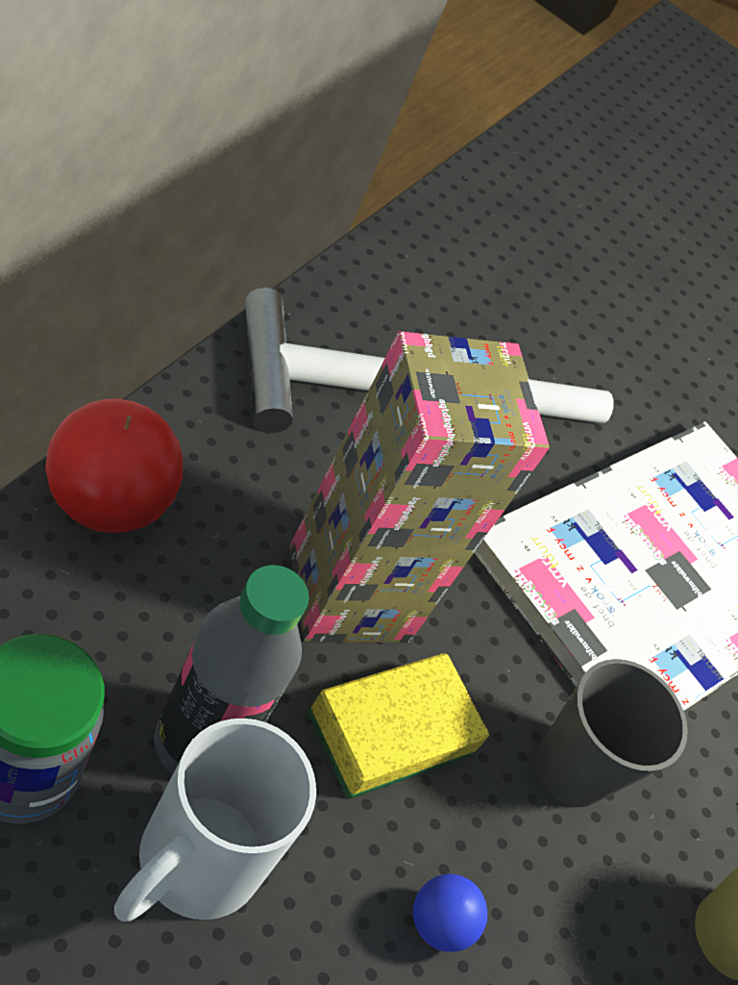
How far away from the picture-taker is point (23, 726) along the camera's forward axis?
58.2cm

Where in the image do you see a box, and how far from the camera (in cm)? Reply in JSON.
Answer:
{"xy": [415, 486], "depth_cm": 64.8}

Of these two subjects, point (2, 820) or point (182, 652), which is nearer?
point (2, 820)

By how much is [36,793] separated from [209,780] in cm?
9.4

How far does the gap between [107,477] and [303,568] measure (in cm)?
13.7

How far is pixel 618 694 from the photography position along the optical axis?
759 millimetres

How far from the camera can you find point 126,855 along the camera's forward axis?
660mm

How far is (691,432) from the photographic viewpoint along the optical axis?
97.3cm

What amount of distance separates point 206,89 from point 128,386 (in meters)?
0.450

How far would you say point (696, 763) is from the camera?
2.672 ft

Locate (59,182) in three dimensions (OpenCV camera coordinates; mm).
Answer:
(-266, -266, 1083)

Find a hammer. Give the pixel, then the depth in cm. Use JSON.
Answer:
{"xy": [356, 372], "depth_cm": 88.6}

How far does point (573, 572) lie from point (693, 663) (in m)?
0.099

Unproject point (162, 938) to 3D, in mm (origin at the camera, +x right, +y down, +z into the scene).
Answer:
(-105, 226, 642)

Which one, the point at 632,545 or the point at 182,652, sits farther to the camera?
the point at 632,545

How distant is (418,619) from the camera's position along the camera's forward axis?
2.530 feet

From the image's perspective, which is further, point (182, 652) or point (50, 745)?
point (182, 652)

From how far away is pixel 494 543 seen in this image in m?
0.843

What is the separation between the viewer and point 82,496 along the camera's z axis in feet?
2.368
